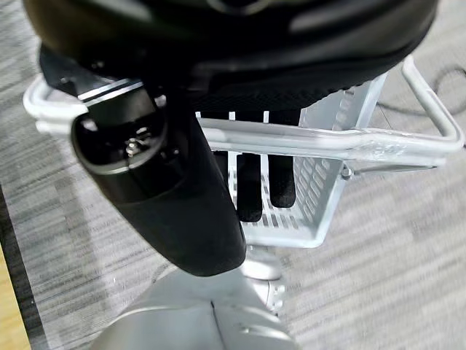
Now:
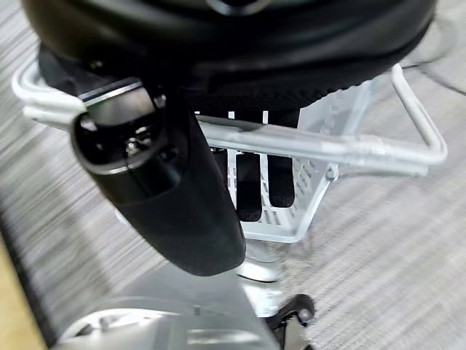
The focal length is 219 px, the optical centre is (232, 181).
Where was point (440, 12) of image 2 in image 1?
out of view
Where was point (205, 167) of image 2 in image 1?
on the gripper
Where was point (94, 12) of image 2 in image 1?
on the gripper
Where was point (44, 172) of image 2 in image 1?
hidden
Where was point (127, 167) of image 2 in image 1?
on the gripper
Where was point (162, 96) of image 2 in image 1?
on the gripper
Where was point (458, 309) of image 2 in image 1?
out of view
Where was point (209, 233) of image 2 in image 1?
on the gripper
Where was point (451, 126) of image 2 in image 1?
out of view
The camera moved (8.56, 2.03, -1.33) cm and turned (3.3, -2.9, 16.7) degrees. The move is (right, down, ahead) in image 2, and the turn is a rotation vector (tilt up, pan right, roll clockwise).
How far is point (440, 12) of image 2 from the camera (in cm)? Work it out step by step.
In image 1: out of view, so can't triangulate
Depth ≈ 63.1 cm
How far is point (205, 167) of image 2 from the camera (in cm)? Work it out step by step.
In image 1: it moves with the camera, so can't triangulate
Depth ≈ 6.5 cm
